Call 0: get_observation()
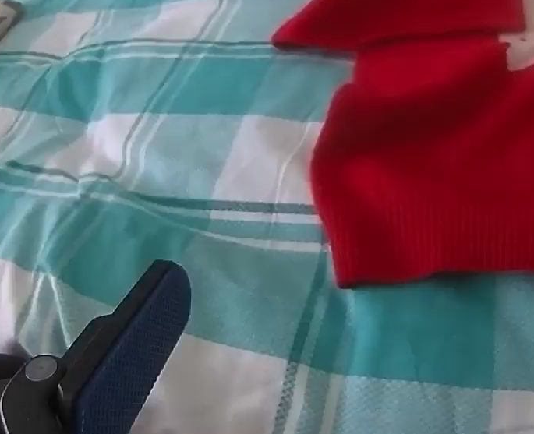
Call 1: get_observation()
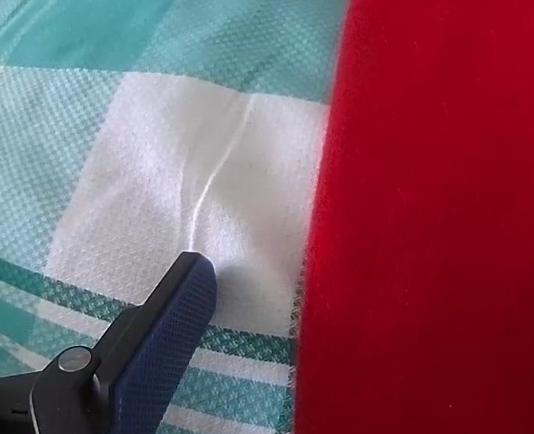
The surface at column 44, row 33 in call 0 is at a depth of 21.2 in.
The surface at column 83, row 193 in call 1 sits 5.6 in from the camera.
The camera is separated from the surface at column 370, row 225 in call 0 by 10.0 in.
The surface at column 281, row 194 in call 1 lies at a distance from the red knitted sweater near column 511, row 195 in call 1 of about 2.4 in.
